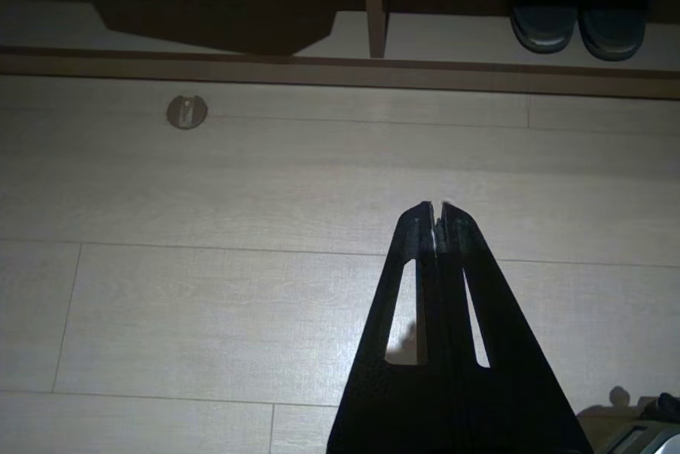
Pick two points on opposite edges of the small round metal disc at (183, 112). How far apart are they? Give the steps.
Physical size: about 6.3 cm
Edges: (166, 112), (208, 112)
Apparent size = 208 - 166 = 42 px
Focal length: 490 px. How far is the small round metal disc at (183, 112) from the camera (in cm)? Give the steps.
Distance from the camera = focal length * physical size / apparent size = 490 * 6.3 / 42 = 73.5 cm
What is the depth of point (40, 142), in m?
0.708
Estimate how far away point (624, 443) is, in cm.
42.3
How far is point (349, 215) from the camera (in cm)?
68.2
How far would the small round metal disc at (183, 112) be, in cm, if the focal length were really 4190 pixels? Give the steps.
Distance from the camera = focal length * physical size / apparent size = 4190 * 6.3 / 42 = 628.5 cm
